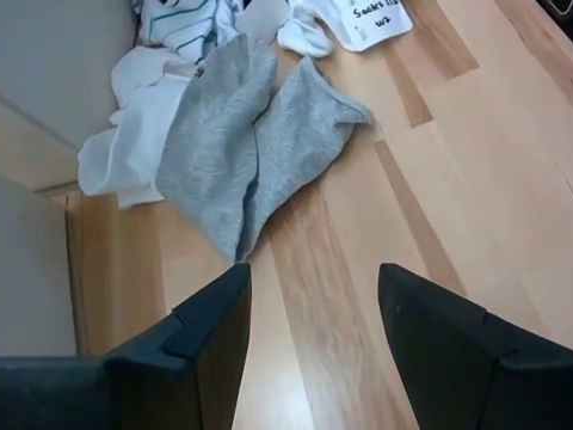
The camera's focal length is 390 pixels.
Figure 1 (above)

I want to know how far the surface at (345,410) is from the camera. 8.3 inches
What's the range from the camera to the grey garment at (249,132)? 11.7 inches
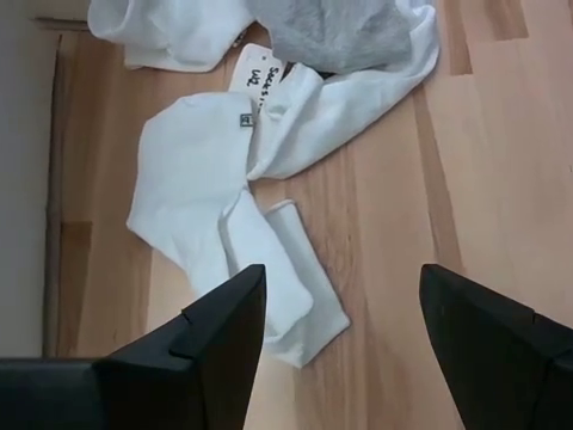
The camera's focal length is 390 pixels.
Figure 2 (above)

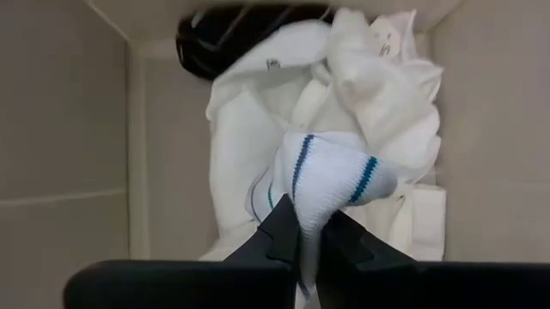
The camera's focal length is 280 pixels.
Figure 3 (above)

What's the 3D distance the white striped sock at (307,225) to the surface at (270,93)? 5.3 inches
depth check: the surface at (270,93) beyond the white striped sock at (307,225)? yes
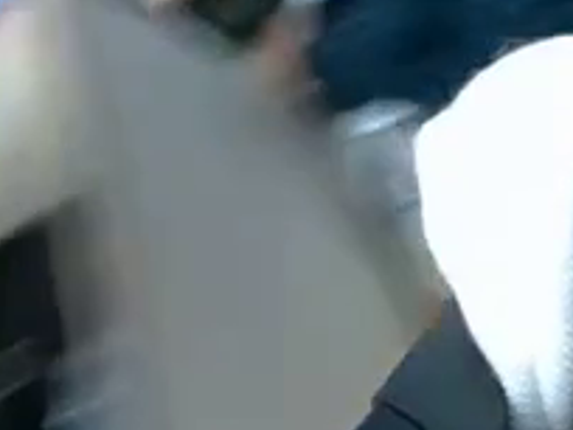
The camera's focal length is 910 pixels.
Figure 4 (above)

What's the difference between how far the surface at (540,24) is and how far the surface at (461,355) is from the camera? 11.0 inches
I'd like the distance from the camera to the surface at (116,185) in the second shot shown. 10.7 inches
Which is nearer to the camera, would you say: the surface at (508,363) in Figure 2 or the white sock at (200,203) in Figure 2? the surface at (508,363) in Figure 2
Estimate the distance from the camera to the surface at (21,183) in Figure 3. 5.9 inches
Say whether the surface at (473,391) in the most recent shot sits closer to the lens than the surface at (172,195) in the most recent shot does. yes
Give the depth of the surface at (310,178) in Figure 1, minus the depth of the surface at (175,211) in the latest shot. -3.0 inches
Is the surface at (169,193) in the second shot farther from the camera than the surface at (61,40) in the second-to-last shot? yes
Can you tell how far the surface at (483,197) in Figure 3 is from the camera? 7.7 inches
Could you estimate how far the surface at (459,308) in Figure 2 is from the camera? 3.2 inches
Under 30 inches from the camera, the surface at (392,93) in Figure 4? yes
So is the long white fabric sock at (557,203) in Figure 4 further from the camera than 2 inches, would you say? yes
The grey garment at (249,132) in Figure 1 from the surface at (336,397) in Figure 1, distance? 7.6 inches
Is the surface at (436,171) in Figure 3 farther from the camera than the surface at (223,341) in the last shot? no
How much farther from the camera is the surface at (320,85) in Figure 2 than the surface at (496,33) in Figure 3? 2.6 inches
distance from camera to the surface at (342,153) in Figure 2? 10.1 inches
